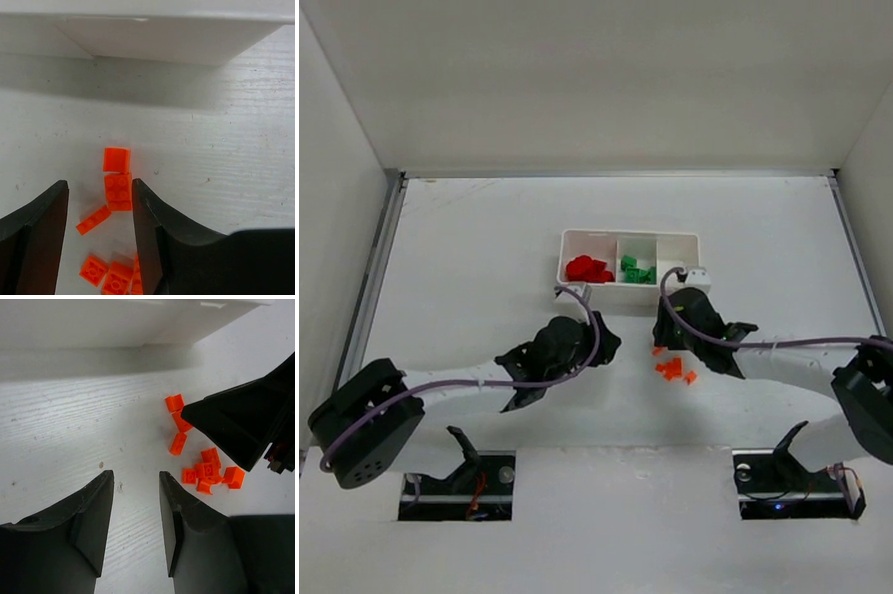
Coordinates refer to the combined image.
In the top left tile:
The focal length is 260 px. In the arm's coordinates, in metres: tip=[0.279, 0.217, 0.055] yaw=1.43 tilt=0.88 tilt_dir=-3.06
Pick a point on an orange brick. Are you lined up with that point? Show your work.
Orange brick: pixel (118, 190)
Where the gripper would land, going straight down: (109, 179)
Error right in the image ≈ 0.006 m
Error up in the image ≈ -0.006 m
Image right, in the arm's axes = (cos(yaw), sin(yaw)) = (cos(1.43), sin(1.43)) = (0.140, 0.990)
Image up, in the arm's axes = (-sin(yaw), cos(yaw)) = (-0.990, 0.140)
Move = error right * image right + error up * image up = 0.006 * (0.140, 0.990) + (-0.006) * (-0.990, 0.140) = (0.007, 0.005) m
Goal = tip + move = (0.279, 0.217) + (0.007, 0.005) = (0.286, 0.222) m
Length of the move = sqrt(0.007^2 + 0.005^2) = 0.009 m
Lined up (within 0.02 m)? 0.009 < 0.02, so yes
